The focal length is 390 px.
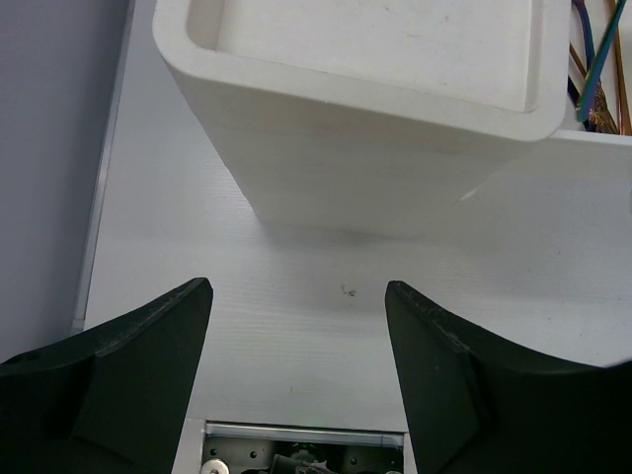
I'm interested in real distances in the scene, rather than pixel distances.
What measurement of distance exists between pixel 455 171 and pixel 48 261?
0.40 metres

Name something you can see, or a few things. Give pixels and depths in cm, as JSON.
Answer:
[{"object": "table", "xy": [296, 336], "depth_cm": 40.1}]

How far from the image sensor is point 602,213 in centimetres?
42.3

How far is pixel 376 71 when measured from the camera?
0.19 metres

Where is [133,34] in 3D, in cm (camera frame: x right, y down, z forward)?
(-21.7, -25.5, 46.6)

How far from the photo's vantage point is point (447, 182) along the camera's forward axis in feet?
0.79

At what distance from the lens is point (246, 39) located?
196 mm

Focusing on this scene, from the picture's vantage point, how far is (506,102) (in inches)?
7.48

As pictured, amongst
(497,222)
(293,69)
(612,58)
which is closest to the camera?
(293,69)

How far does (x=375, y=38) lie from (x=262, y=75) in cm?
7.2

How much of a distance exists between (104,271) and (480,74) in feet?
1.30

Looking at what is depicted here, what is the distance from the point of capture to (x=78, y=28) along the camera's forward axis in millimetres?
418

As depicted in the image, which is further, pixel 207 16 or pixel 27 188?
pixel 27 188

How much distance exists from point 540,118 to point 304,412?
0.33 meters

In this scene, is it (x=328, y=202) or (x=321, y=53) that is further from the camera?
(x=328, y=202)

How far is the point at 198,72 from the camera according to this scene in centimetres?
16.0

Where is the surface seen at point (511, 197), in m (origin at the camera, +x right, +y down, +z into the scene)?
(0.222, -0.050, 0.427)

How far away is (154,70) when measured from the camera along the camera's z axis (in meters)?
0.46
